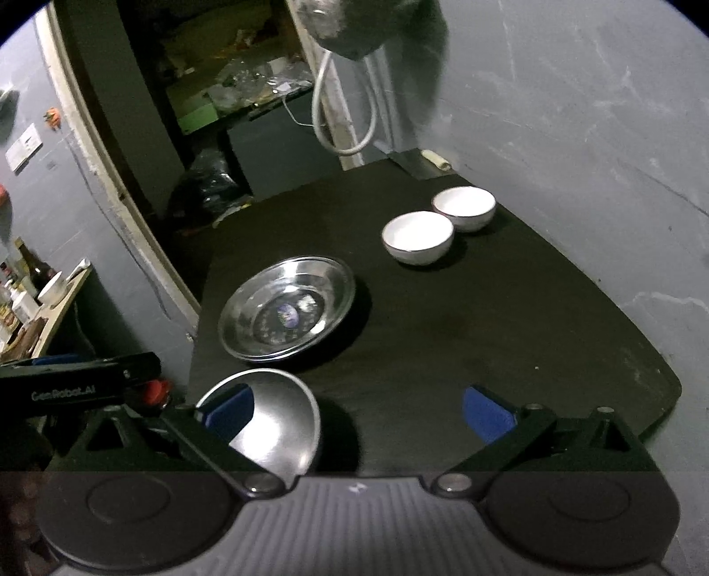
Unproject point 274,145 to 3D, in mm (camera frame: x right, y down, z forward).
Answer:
(-341, -653, 1180)

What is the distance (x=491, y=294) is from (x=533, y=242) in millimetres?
115

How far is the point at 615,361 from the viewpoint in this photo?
0.753 ft

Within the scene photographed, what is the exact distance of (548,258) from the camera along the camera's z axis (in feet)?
1.133

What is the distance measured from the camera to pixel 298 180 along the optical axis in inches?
51.58

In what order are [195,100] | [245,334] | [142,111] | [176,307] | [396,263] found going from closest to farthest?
[245,334], [396,263], [176,307], [142,111], [195,100]

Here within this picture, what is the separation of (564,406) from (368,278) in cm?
26.7

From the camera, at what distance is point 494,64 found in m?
0.304

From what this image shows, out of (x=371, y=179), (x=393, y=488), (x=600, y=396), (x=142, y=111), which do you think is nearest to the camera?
(x=393, y=488)

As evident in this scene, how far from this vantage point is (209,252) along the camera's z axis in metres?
1.886

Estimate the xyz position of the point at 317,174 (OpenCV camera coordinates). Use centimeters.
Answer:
(-17.2, -56.3, 131.1)

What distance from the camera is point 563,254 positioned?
1.123 ft

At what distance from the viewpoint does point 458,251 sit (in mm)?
398

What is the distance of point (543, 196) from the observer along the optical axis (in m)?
0.348

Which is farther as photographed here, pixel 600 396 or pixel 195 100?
pixel 195 100

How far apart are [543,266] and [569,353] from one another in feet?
0.411

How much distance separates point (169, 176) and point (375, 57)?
5.441 ft

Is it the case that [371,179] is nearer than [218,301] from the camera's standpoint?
No

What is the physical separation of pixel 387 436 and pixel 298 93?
133.5 centimetres

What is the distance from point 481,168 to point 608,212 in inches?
10.42

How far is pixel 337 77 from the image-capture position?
0.759 m

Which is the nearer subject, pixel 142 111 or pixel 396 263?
pixel 396 263

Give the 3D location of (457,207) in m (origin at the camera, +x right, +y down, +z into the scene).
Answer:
(0.135, -0.134, 0.415)
